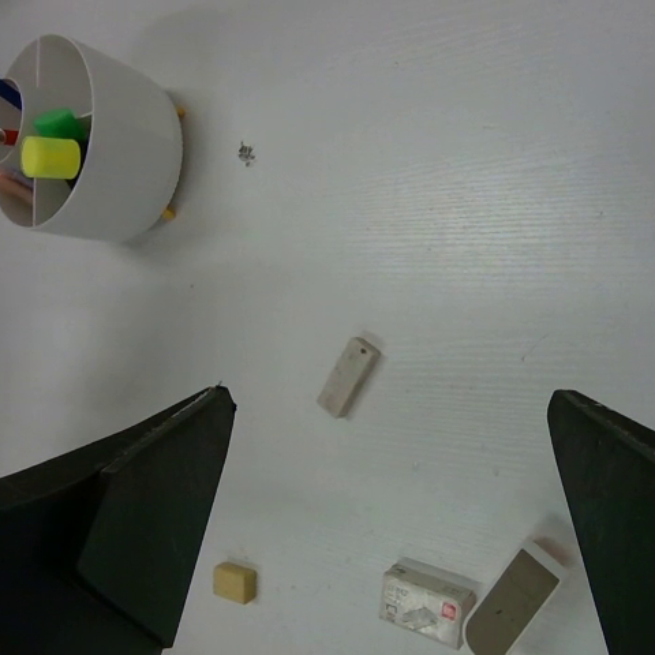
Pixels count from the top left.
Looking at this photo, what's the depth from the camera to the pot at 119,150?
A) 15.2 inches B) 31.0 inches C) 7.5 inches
A) 15.2 inches

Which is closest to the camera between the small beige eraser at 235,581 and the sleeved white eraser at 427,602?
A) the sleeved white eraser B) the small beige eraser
A) the sleeved white eraser

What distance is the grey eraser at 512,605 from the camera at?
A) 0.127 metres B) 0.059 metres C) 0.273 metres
C) 0.273 metres

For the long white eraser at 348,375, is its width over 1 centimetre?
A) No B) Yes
B) Yes

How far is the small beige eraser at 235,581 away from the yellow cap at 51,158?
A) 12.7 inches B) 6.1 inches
A) 12.7 inches

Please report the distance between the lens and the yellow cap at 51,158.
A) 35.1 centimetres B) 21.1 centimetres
A) 35.1 centimetres

